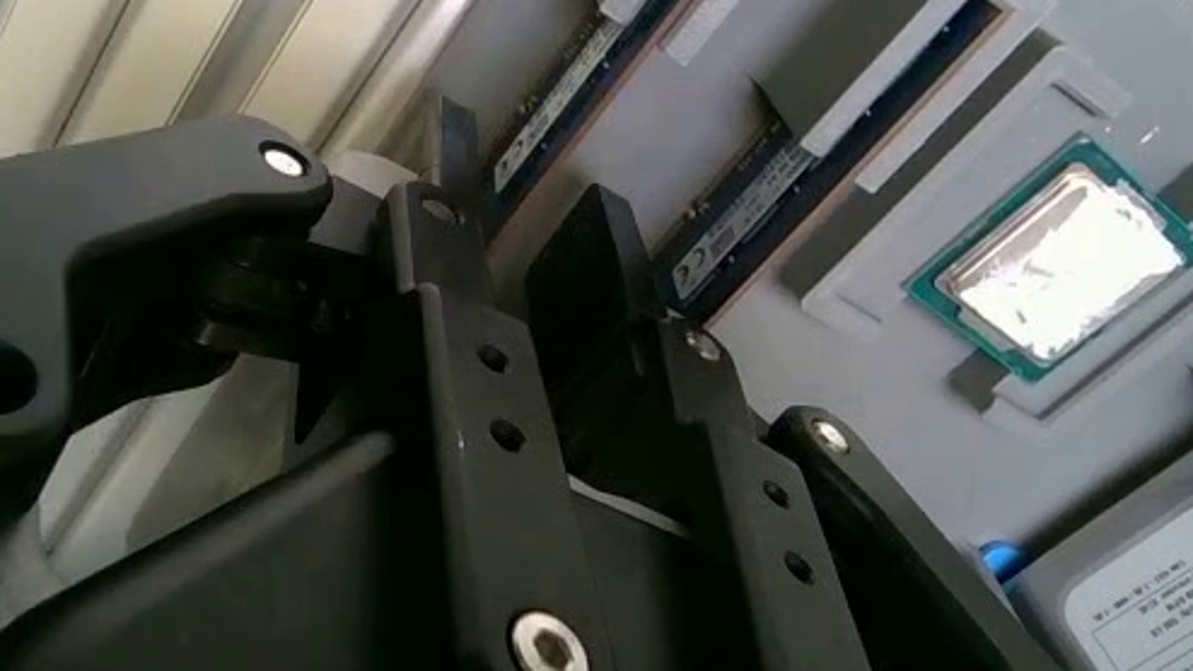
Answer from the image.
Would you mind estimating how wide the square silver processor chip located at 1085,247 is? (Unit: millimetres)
~32 mm

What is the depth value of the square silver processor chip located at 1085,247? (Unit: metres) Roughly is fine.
~0.16 m

